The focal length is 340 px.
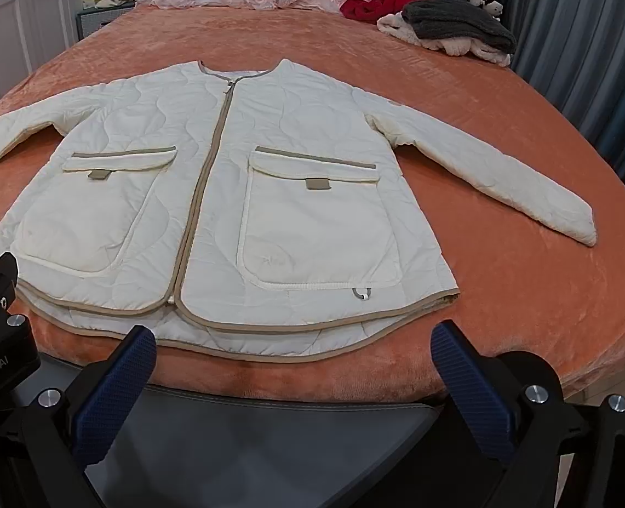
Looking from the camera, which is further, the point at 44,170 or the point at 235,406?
the point at 44,170

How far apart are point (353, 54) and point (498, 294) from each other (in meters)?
0.766

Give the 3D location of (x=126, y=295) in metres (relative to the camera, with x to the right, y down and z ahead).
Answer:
(-0.161, 0.039, 0.260)

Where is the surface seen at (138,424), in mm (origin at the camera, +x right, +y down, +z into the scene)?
(-147, 154, 239)

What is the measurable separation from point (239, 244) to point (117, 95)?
1.386ft

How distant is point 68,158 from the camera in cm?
36.6

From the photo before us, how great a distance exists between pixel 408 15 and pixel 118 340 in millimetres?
1307

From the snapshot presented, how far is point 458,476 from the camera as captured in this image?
0.223m

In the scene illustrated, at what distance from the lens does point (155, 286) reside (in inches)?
10.72

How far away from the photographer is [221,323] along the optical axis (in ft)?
0.865

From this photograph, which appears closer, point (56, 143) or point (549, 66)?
point (56, 143)

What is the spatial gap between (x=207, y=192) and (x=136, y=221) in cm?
8.7

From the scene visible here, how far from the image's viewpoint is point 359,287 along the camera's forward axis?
12.03 inches

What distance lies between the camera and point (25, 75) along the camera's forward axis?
3.395ft

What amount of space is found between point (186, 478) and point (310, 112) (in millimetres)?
510

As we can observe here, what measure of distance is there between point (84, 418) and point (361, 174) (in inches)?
15.52

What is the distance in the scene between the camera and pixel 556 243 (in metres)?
0.422

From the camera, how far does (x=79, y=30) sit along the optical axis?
1.343 m

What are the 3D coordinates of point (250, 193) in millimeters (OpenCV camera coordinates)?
(-70, -68, 368)

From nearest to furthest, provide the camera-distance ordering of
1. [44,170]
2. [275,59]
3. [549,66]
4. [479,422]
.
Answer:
[479,422]
[44,170]
[275,59]
[549,66]

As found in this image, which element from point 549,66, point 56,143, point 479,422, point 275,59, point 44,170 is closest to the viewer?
point 479,422

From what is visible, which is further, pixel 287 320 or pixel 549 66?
pixel 549 66

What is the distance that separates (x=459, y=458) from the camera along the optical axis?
0.769 feet
